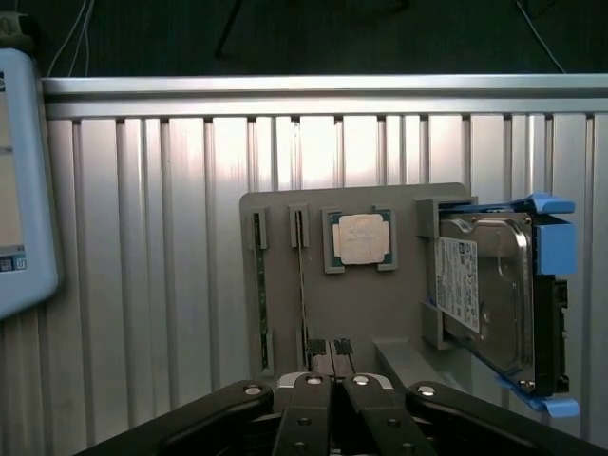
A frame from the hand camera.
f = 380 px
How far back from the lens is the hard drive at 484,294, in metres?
0.238

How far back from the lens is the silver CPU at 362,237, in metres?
0.327

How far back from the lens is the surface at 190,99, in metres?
0.341

